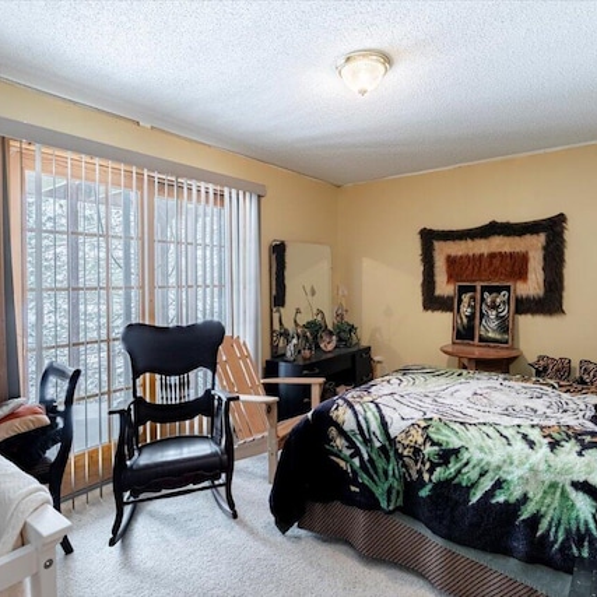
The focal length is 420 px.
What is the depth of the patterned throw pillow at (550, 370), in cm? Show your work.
Edge pixels: (528, 365), (571, 370)
True span ≈ 36.1 cm
Apparent span = sqrt((571 - 528)^2 + (370 - 365)^2) = 43 px
Distance = focal length * true span / apparent span = 420 * 36.1 / 43 = 352.6 cm
